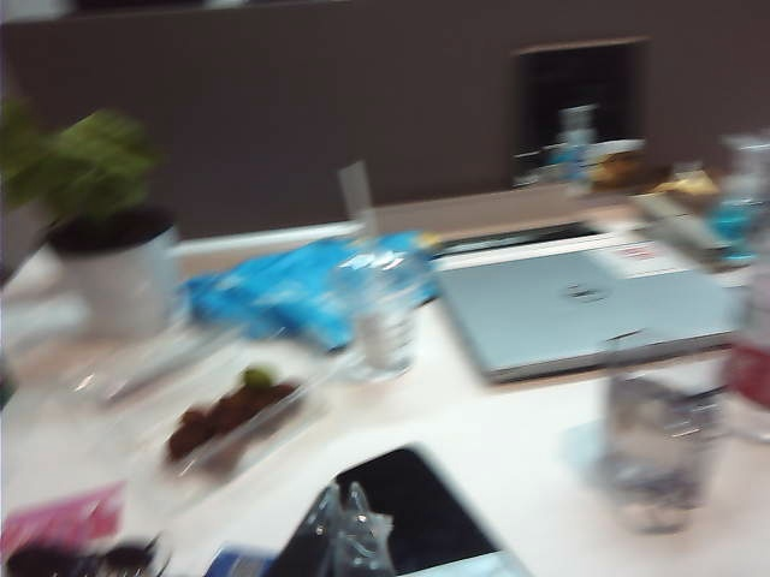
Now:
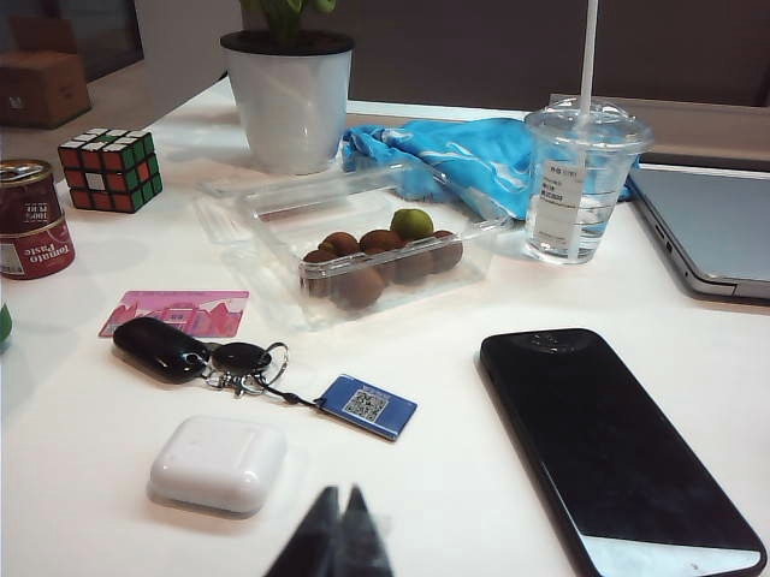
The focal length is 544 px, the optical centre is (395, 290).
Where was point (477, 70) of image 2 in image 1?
[293, 199]
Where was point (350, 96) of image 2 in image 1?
[183, 239]
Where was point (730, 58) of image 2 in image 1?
[490, 158]
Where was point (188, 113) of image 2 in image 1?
[20, 290]
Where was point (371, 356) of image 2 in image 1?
[244, 519]
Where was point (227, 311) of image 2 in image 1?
[106, 512]
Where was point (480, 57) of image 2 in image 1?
[294, 188]
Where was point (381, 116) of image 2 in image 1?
[215, 256]
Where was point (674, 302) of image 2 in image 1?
[476, 392]
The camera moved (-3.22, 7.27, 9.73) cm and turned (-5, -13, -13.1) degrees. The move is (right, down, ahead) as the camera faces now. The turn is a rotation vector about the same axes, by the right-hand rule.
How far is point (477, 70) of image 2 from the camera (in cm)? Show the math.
In image 1: (293, 199)
Lens distortion: small
Without the rotation = (293, 199) rotated by (5, 13, 13.1) degrees = (445, 144)
Disparity in y = 144 - 70 = 74 px
Pixels from centre = 144 - 290 = -146 px
Depth = (focal length * move down - pixels from centre * move ahead) / disparity = (544 * 7.27 - (-146) * 9.73) / 74 = (3954.88 - (-1420.58)) / 74 = 5375.46 / 74 = 72.6 cm
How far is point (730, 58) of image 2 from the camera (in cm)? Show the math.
In image 1: (490, 158)
Lens distortion: small
Without the rotation = (490, 158) rotated by (5, 13, 13.1) degrees = (665, 137)
Disparity in y = 137 - 58 = 79 px
Pixels from centre = 137 - 290 = -153 px
Depth = (focal length * move down - pixels from centre * move ahead) / disparity = (544 * 7.27 - (-153) * 9.73) / 79 = (3954.88 - (-1488.69)) / 79 = 5443.57 / 79 = 68.9 cm
